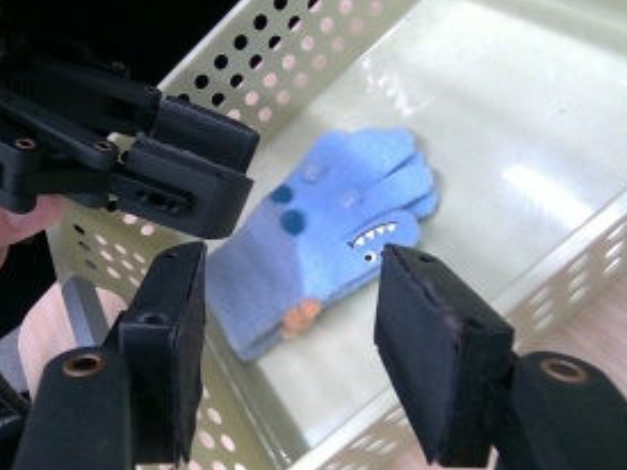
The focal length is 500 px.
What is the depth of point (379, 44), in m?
0.311
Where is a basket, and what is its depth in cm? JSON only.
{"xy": [548, 71], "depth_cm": 24.2}
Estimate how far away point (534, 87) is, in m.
0.242
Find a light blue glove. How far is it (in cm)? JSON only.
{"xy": [349, 204], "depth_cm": 24.9}
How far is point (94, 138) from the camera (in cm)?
14.8
